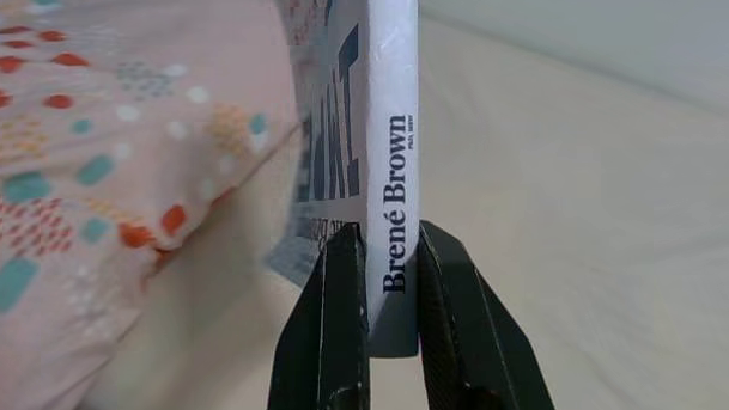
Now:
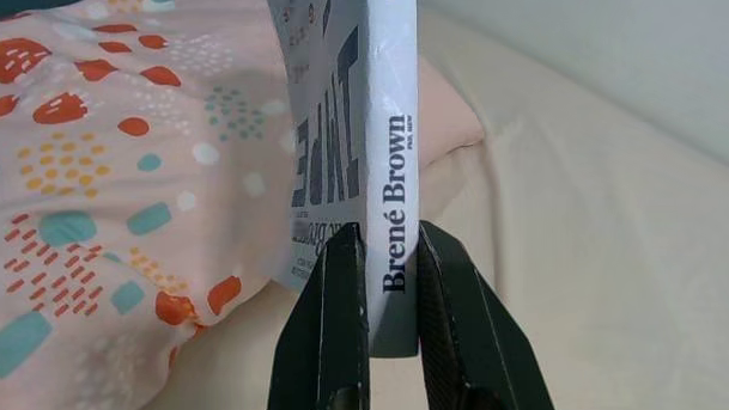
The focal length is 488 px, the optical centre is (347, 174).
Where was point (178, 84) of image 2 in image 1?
[87, 64]
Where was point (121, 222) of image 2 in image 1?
[72, 177]
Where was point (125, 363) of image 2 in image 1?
[106, 285]
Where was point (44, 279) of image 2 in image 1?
[19, 229]
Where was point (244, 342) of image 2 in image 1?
[201, 265]
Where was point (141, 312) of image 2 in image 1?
[109, 242]
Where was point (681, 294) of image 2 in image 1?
[537, 155]
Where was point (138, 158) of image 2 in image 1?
[71, 125]
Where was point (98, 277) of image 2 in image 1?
[65, 220]
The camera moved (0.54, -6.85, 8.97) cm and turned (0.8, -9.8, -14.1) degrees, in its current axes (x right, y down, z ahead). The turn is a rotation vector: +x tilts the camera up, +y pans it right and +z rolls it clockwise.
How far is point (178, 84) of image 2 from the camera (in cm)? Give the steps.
Match in image 1: (87, 64)
Lens distortion: small
With the camera's turn undone = (87, 64) rotated by (-0.8, 9.8, 14.1) degrees = (216, 32)
Disparity in y = 32 - 84 = -52 px
Pixels from centre = 32 - 174 = -142 px
Depth = (focal length * move down - pixels from centre * move ahead) / disparity = (488 * (-6.85) - (-142) * 8.97) / (-52) = (-3342.8 - (-1273.74)) / (-52) = -2069.06 / (-52) = 39.8 cm
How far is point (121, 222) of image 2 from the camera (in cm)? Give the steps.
Match in image 1: (72, 177)
Lens distortion: small
With the camera's turn undone = (72, 177) rotated by (-0.8, 9.8, 14.1) degrees = (179, 131)
Disparity in y = 131 - 222 = -91 px
Pixels from centre = 131 - 174 = -43 px
Depth = (focal length * move down - pixels from centre * move ahead) / disparity = (488 * (-6.85) - (-43) * 8.97) / (-91) = (-3342.8 - (-385.71)) / (-91) = -2957.09 / (-91) = 32.5 cm
